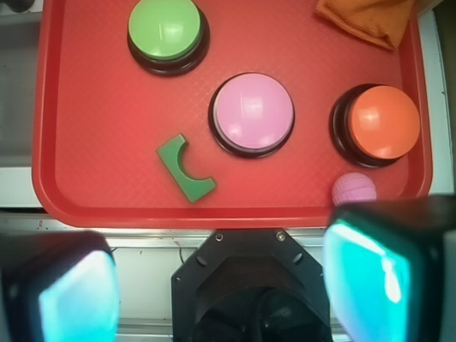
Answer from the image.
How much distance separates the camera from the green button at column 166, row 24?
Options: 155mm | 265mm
265mm

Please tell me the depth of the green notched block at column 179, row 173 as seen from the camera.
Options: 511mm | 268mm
268mm

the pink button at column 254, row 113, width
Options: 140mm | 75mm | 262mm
75mm

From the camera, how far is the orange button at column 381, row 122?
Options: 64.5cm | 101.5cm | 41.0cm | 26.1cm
26.1cm

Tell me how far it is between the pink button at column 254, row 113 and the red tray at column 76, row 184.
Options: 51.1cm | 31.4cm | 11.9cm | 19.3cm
19.3cm

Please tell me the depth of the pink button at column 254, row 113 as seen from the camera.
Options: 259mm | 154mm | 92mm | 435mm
259mm

